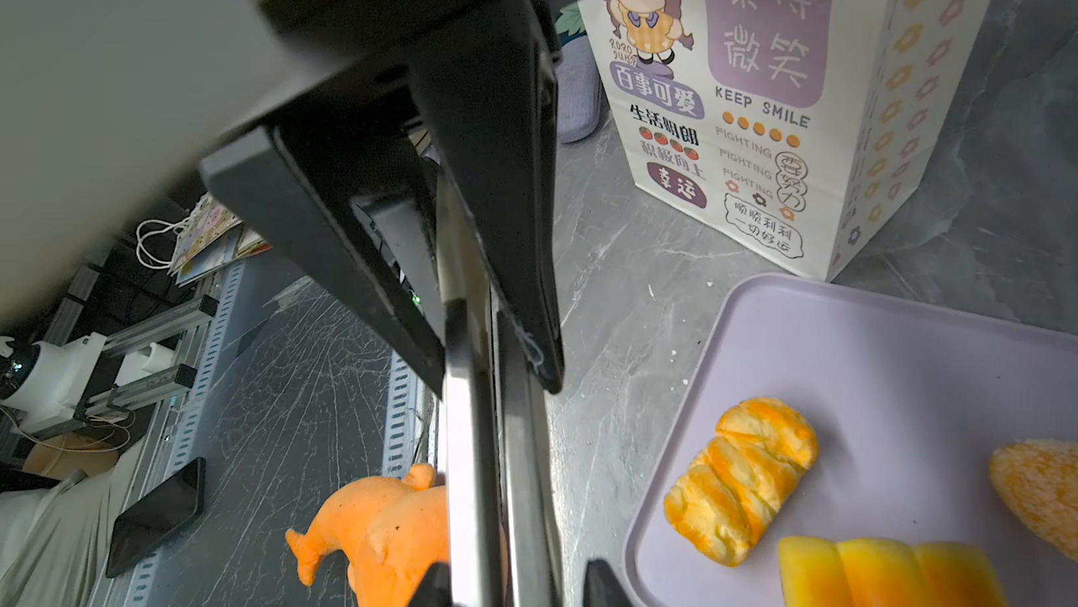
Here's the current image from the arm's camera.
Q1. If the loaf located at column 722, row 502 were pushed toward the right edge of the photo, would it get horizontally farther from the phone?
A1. yes

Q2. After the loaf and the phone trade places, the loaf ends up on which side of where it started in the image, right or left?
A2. left

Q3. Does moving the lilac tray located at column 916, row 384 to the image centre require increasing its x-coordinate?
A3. no

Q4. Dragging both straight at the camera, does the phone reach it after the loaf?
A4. yes

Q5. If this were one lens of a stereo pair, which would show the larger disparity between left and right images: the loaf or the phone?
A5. the loaf

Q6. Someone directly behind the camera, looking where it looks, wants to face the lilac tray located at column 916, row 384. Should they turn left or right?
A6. right

